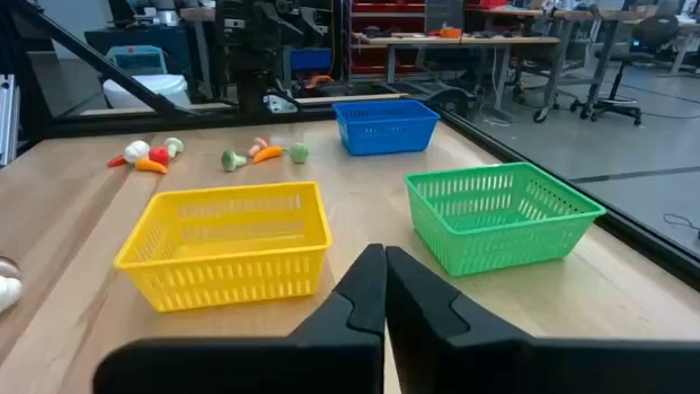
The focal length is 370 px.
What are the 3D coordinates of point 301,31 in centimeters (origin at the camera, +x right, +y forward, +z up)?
(-7.1, 54.3, 24.5)

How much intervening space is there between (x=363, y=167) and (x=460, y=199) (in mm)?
175

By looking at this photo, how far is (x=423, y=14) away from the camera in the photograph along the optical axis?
11.610 ft

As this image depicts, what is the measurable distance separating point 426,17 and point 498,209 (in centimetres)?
333.3

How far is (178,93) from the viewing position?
2296 millimetres

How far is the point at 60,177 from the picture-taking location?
19.54 inches

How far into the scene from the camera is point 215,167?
52.8cm

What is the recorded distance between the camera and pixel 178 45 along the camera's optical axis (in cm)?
256.0

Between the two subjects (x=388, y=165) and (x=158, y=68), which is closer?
(x=388, y=165)

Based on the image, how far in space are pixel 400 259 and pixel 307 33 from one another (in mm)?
515

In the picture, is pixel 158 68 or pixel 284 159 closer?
pixel 284 159

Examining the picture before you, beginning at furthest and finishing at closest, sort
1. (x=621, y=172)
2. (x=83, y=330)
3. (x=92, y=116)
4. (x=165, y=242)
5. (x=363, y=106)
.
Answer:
(x=621, y=172) → (x=92, y=116) → (x=363, y=106) → (x=165, y=242) → (x=83, y=330)

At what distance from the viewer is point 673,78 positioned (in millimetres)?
4898

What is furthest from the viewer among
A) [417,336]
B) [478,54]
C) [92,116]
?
[478,54]

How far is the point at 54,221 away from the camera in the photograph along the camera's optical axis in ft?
1.312

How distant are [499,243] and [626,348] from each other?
11.20 inches

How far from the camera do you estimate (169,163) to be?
1.781 ft

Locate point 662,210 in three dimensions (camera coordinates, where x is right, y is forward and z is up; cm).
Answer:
(173.3, 200.9, -7.5)

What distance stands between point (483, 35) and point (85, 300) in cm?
364.3

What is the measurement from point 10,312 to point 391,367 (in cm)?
29.7

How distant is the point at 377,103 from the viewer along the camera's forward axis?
0.635 meters

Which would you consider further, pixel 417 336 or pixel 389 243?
pixel 389 243

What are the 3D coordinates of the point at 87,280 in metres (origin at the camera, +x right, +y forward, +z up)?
(-0.229, 0.318, -0.073)
